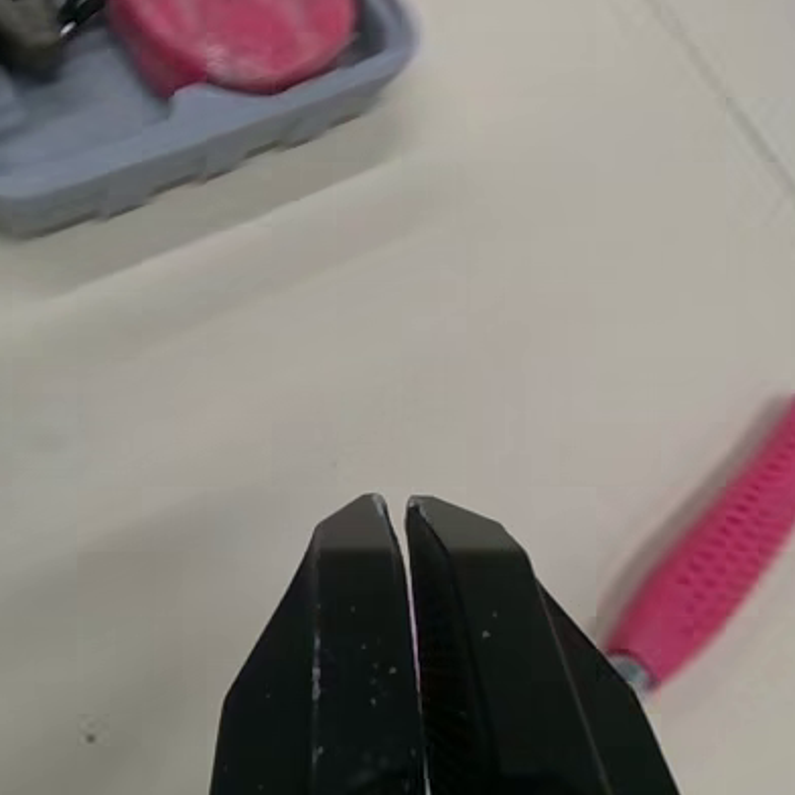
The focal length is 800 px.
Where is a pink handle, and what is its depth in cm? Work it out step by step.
Pixel: (708, 574)
Edges: (705, 514), (768, 565)
Span in pixels = √((768 - 705)² + (565 - 514)²) = 81 px
Actual span ≈ 2.0 cm
Depth = focal length × actual span / span in pixels = 800 × 2.0 / 81 = 19.8 cm
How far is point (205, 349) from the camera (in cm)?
17.2
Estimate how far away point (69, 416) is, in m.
0.159
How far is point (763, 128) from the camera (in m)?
0.255
